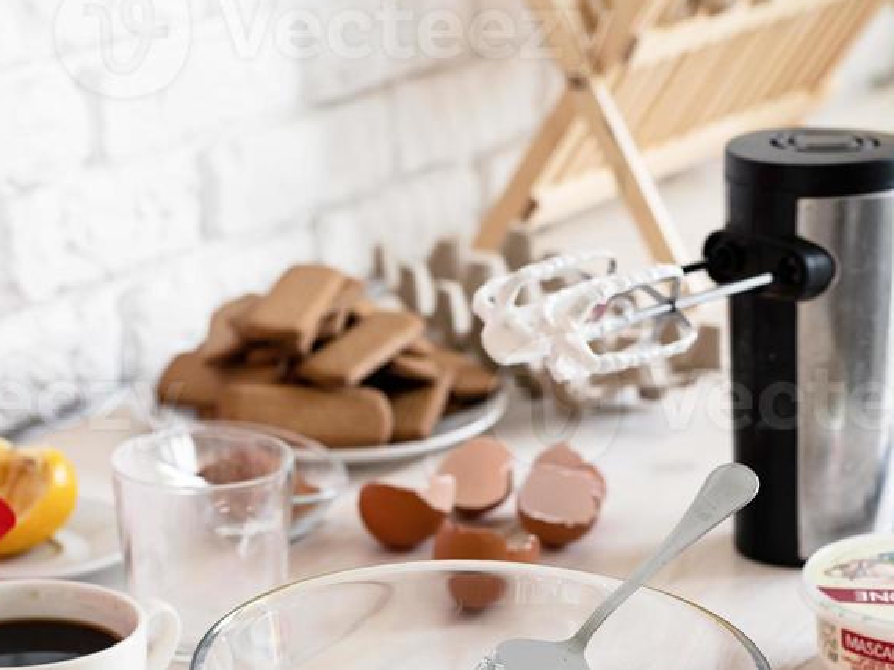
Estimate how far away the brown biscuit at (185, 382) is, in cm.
122.9
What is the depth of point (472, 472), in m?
1.092
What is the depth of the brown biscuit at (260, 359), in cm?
121.7
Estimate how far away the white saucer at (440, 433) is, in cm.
119.8
